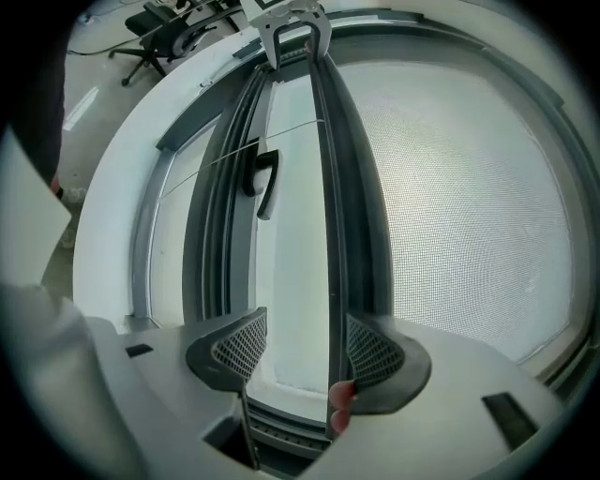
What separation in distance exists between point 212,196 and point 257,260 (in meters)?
0.12

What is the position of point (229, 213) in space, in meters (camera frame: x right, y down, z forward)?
(-0.103, -0.039, 0.183)

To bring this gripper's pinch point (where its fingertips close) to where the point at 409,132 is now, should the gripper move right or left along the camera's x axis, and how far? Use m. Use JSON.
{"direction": "right", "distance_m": 0.184}

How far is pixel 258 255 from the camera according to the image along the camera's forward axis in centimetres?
22.2

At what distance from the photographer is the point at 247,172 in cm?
20.3

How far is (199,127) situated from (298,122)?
1.902 ft

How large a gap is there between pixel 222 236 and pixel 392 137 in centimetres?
30.0

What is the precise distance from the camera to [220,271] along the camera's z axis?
15.9 cm

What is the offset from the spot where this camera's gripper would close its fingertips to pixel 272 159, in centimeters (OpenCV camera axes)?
(-4.0, -17.9, 9.4)

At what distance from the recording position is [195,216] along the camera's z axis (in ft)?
0.60

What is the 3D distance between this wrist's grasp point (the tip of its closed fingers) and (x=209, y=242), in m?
0.14

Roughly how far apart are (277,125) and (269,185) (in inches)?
7.89

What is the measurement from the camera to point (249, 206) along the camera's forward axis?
21.7cm

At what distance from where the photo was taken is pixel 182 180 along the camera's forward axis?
46.6 centimetres

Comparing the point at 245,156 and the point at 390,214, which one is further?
the point at 245,156

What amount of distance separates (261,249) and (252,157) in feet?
0.50

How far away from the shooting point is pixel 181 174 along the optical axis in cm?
48.3

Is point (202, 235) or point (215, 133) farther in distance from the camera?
point (215, 133)

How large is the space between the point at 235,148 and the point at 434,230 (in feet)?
1.05

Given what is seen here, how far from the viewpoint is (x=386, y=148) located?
0.589 feet

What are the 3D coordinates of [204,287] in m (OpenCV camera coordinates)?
(-0.122, 0.058, 0.152)

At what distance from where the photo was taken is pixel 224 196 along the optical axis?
18.2cm

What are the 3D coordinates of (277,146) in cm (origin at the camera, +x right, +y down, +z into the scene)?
(-5.2, -18.9, 25.2)
